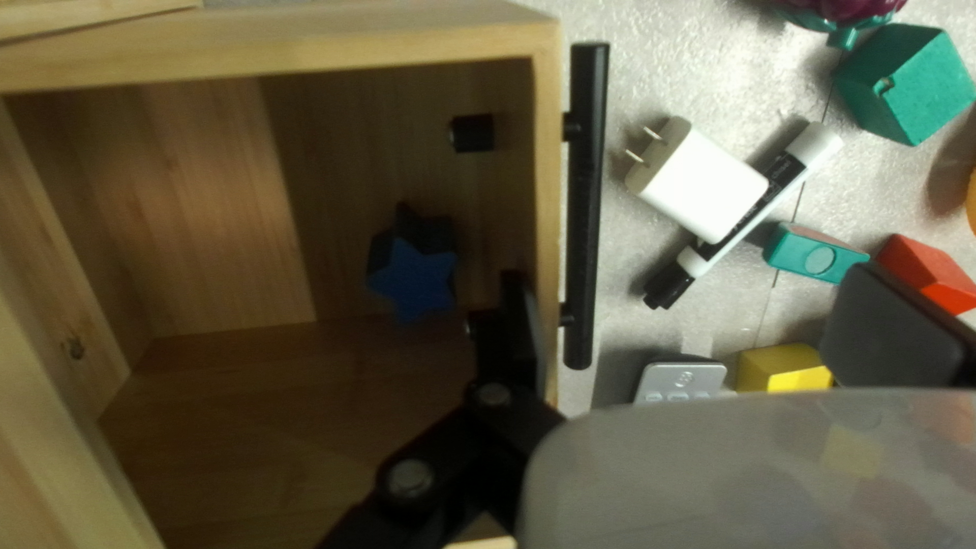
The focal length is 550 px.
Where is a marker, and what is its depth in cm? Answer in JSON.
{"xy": [818, 144], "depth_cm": 26.1}
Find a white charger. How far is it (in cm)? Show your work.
Pixel: (689, 178)
Edge pixels: (648, 147), (743, 217)
Size in pixels = sqrt((743 - 648)**2 + (217 - 147)**2) = 118 px
Real size ~ 5.8 cm
Depth = focal length * real size / size in pixels = 550 * 5.8 / 118 = 27.0 cm
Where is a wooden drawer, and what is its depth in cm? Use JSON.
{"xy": [225, 134], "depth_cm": 23.5}
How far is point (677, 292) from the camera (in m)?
0.297
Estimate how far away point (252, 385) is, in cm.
24.6
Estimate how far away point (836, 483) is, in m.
0.072
